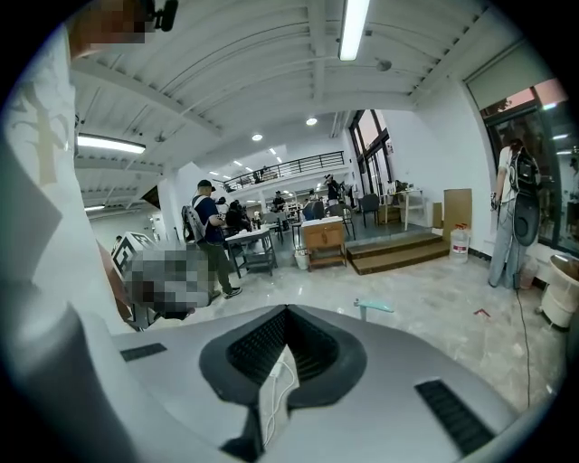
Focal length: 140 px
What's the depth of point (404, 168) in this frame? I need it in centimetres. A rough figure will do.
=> Depth: 265 cm.
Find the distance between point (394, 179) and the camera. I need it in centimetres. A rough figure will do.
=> Maybe 371 cm.
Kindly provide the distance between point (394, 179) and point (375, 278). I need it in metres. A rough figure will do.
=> About 4.14 m apart.
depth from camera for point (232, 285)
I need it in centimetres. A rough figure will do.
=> About 228 cm.
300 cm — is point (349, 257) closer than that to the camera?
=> yes
